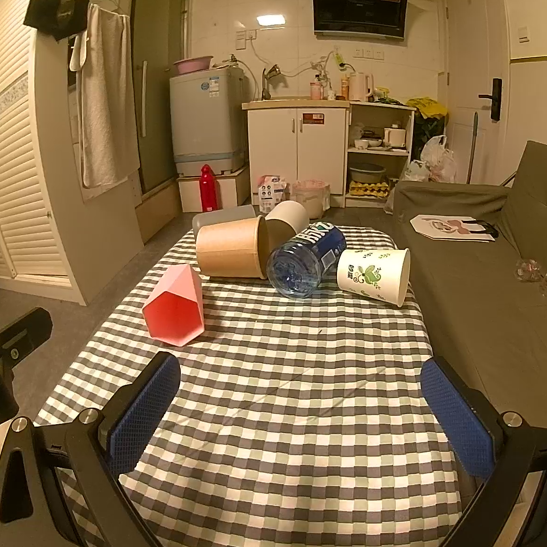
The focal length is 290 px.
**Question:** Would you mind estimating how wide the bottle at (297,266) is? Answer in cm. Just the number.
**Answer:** 6.1

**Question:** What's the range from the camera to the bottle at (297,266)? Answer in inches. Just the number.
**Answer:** 13.8

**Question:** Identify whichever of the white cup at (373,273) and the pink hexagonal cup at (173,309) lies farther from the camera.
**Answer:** white cup

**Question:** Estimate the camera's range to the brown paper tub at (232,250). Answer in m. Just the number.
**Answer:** 0.359

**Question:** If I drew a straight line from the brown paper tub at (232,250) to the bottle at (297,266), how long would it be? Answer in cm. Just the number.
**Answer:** 8.6

